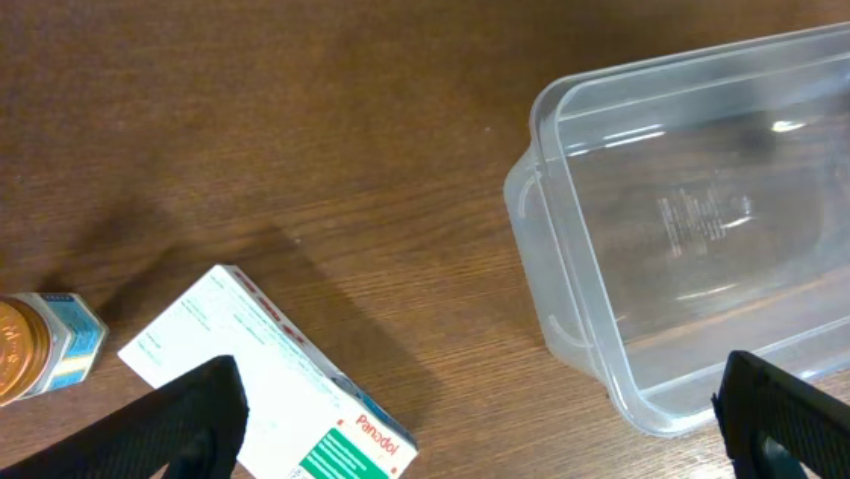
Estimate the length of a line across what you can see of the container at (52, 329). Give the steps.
Actual size: about 3.6 cm
Edge pixels: (53, 294), (53, 388)
Apparent size = 388 - 294 = 94 px
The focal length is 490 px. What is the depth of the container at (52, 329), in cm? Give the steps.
Distance from the camera = focal length * actual size / apparent size = 490 * 3.6 / 94 = 18.8 cm
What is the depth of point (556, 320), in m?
0.256
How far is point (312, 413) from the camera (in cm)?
20.4
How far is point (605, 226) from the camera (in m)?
0.283
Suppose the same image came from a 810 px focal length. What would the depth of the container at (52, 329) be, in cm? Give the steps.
Distance from the camera = focal length * actual size / apparent size = 810 * 3.6 / 94 = 31.0 cm
